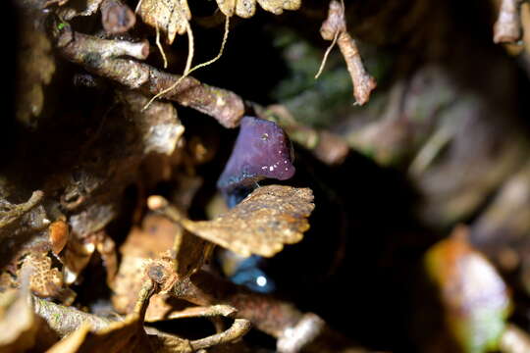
What's the length of the vector from the wood fragment seen at (149,76) to the wet leaf surface seen at (260,222)?
Answer:
about 1.9cm
What depth would a depth sensor at the camera report for the wet leaf surface seen at (260,222)?
Answer:
about 6.4cm
The wood fragment seen at (149,76) is how far from the camera?
Answer:
about 7.3cm
